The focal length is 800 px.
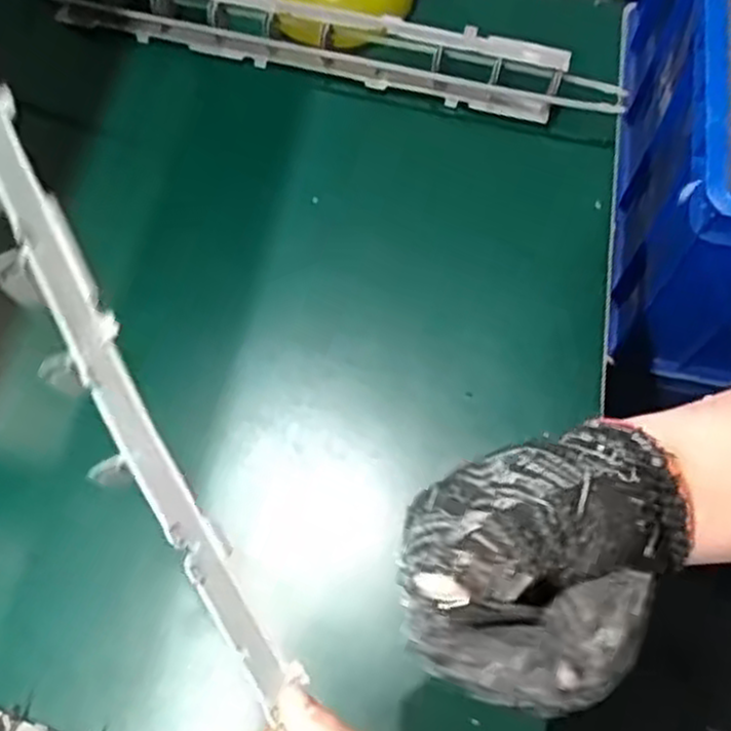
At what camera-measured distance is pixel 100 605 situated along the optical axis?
48.5 cm

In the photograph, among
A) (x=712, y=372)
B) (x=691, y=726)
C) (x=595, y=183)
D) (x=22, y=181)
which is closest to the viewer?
(x=691, y=726)

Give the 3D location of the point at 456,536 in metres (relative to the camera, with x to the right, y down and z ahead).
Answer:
(0.026, 0.048, 0.228)

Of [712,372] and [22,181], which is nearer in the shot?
[22,181]

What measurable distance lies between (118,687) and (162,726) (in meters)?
0.034

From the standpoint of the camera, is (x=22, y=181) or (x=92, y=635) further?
(x=92, y=635)

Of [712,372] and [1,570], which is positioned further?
[712,372]

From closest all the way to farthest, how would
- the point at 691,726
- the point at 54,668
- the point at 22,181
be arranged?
the point at 691,726, the point at 22,181, the point at 54,668

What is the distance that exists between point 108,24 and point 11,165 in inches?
15.41

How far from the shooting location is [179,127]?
643 millimetres

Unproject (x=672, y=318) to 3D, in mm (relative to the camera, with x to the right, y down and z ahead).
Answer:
(299, -46, 786)

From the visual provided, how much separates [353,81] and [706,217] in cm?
29.3

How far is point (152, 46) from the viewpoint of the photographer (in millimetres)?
654

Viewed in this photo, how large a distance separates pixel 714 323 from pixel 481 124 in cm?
33.1

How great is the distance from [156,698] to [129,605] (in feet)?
0.184

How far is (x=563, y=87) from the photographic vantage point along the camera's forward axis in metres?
0.605

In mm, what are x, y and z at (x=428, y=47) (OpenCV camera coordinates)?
(49, -250, 620)

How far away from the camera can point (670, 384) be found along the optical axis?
84.3 centimetres

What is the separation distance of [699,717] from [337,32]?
0.540m

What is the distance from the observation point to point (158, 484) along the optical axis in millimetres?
317

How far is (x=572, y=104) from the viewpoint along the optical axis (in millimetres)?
599

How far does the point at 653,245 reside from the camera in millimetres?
767

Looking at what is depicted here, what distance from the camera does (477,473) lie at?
258mm
